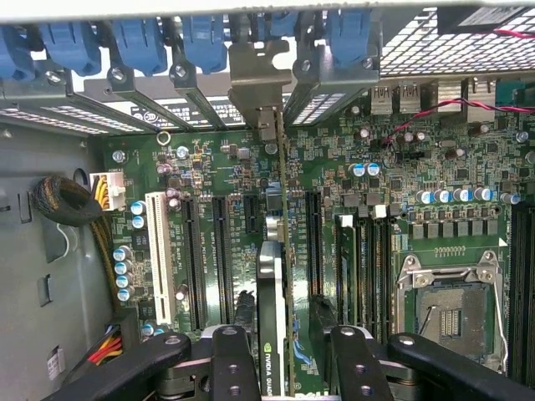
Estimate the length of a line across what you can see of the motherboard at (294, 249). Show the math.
Real span ≈ 27.2 cm
Endpoints: (115, 268), (511, 228)
Apparent span = √((511 − 115)² + (268 − 228)²) = 398 px
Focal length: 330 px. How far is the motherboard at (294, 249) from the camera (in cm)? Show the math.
Depth = focal length × real span ÷ apparent span = 330 × 27.2 ÷ 398 = 22.6 cm
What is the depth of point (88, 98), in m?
0.117
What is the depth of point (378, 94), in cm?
20.0
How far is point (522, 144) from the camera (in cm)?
22.2
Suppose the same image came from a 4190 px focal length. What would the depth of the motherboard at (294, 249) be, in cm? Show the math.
Depth = focal length × real span ÷ apparent span = 4190 × 27.2 ÷ 398 = 286.4 cm
